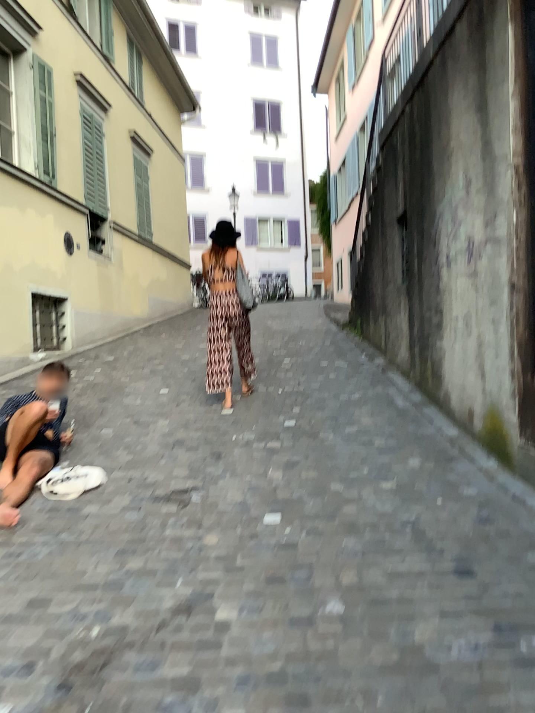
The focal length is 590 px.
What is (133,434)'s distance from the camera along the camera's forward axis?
14.6 ft

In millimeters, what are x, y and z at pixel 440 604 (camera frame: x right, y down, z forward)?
(680, 1000, 2318)

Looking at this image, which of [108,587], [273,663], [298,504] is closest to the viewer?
[273,663]

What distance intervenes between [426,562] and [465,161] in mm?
2825

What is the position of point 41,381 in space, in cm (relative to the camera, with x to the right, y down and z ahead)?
(-157, 23, 415)

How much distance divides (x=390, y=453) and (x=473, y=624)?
1.92 metres

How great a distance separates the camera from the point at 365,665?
195cm

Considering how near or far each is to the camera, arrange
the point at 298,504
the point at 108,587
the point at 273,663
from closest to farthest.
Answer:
1. the point at 273,663
2. the point at 108,587
3. the point at 298,504

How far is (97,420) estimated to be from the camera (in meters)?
4.78

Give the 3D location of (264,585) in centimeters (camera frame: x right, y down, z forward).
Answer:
(-1, 98, 245)

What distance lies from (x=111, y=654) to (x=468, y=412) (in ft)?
9.53

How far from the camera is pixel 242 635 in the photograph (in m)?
2.12

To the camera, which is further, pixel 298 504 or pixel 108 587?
pixel 298 504

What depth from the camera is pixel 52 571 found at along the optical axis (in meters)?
2.56

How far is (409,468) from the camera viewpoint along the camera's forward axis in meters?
3.81

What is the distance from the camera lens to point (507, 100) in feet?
11.0

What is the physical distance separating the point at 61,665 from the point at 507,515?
2251 mm

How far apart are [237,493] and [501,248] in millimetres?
2144

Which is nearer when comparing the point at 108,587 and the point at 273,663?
the point at 273,663

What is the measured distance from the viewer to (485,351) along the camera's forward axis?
3822 mm

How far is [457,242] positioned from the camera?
14.1ft

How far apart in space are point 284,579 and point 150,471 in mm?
1503
